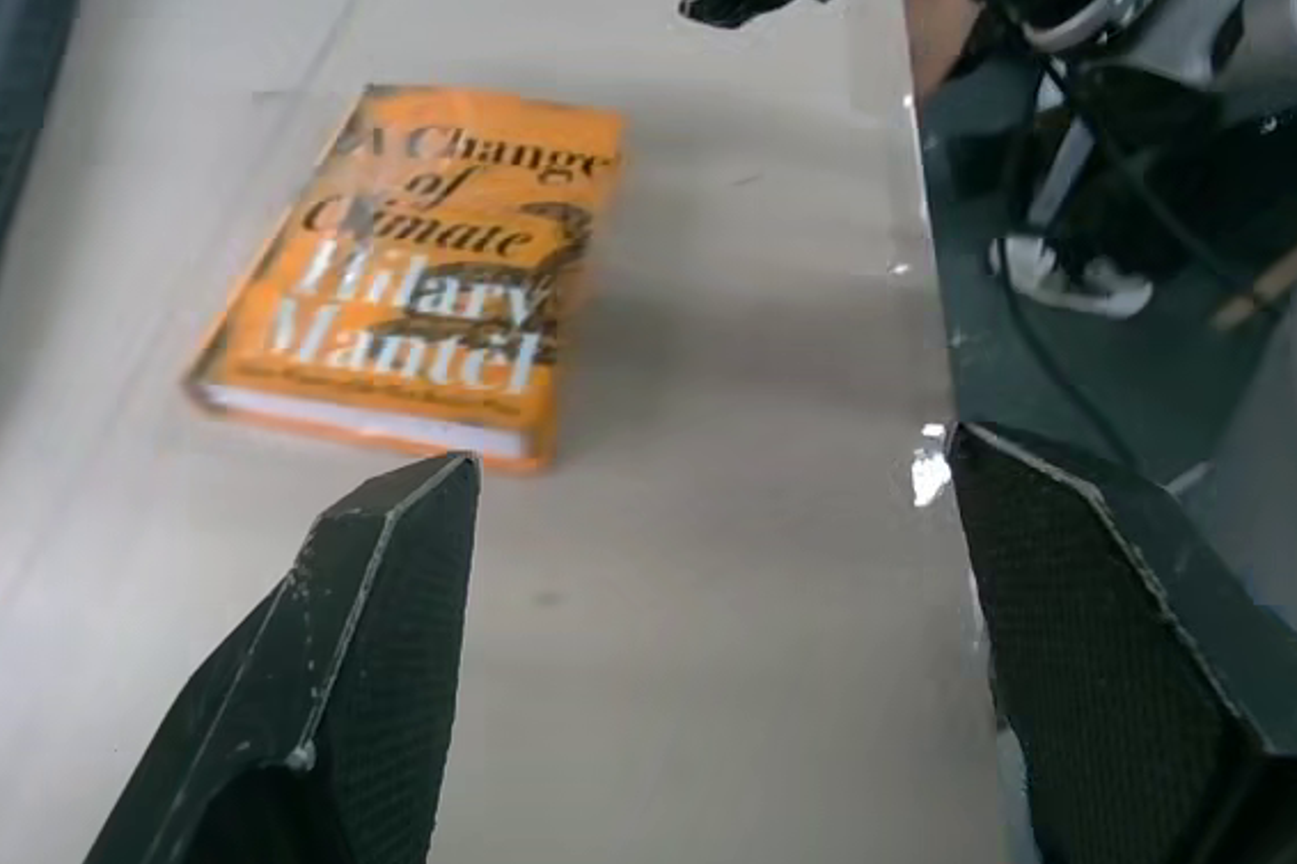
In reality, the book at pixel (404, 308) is 0.144 m wide.
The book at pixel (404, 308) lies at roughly 0.386 m from the camera.
